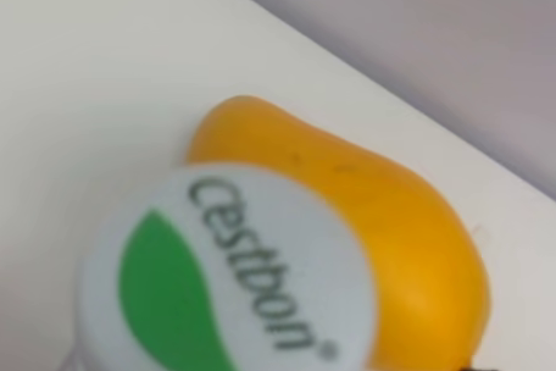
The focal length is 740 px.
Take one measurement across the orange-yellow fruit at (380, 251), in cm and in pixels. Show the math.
Real size ≈ 13.0 cm
Endpoints: (242, 96), (472, 355)
Size in the image = √((472 - 242)² + (355 - 96)²) = 346 px
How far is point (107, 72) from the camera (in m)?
0.337
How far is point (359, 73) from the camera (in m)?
0.348
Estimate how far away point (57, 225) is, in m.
0.294
